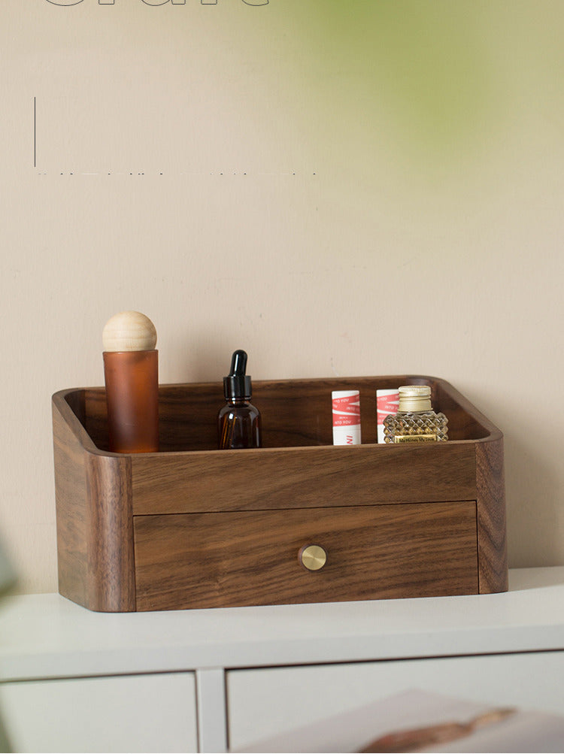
width of the ribbed glass perfume bottle at pixel (415, 419)?
Answer: About 43 millimeters.
The wooden storage box at pixel (275, 504), length end to end?
Answer: About 293 millimeters.
Can I get the width of the cosmetic bottle at pixel (131, 383)?
Answer: About 36 millimeters.
